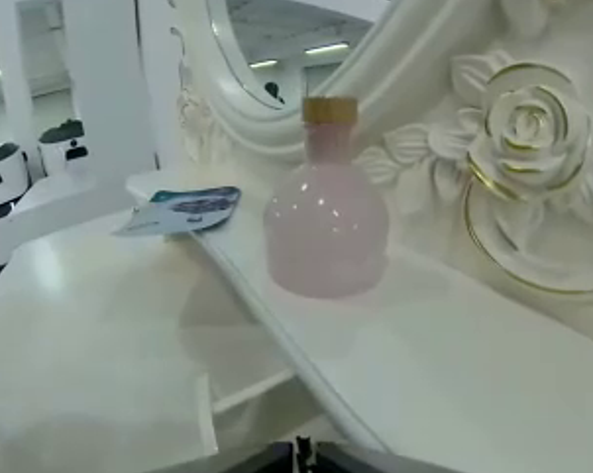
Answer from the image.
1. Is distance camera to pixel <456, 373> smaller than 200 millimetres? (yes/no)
yes
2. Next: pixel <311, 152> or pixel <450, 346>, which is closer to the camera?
pixel <450, 346>
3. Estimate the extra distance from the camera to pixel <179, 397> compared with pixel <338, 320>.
about 53 millimetres
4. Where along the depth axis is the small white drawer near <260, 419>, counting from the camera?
about 167 millimetres
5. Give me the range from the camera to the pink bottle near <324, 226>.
about 156 millimetres
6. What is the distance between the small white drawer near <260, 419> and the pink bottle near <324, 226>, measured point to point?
about 129 millimetres
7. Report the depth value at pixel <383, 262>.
about 176 millimetres
